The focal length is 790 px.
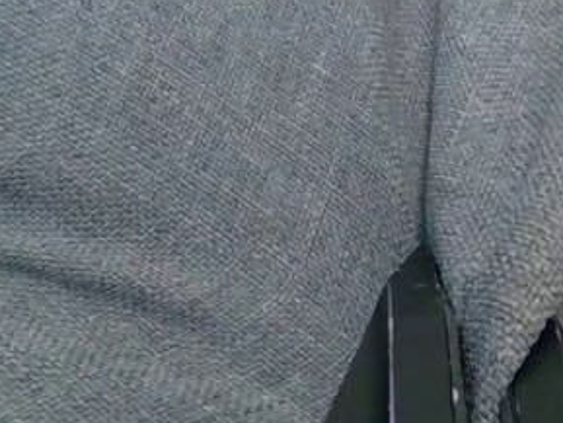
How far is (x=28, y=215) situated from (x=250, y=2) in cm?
4.3

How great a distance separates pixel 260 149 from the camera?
11.2 cm

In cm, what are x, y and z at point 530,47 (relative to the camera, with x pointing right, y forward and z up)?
(3.6, 10.9, 2.3)

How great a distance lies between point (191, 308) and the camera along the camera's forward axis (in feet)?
0.350

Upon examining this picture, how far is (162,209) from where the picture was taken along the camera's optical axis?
0.110 m

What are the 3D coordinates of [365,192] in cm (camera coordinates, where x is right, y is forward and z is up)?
(1.2, 11.3, 0.3)

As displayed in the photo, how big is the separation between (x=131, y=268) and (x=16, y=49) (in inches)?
1.35

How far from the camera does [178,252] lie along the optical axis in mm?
109

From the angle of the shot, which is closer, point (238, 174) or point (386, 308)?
point (386, 308)

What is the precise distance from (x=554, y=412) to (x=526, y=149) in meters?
0.037

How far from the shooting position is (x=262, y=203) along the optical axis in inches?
4.37

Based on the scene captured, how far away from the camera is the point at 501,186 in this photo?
9.6cm

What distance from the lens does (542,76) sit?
0.106m

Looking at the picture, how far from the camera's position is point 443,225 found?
97mm

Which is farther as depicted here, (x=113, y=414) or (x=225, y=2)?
(x=225, y=2)

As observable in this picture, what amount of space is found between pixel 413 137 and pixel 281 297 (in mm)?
30

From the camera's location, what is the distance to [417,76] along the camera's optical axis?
0.384ft

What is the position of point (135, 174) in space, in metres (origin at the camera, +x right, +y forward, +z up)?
(-0.019, 0.110, 0.005)

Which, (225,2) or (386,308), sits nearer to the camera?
(386,308)

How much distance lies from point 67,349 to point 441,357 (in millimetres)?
46
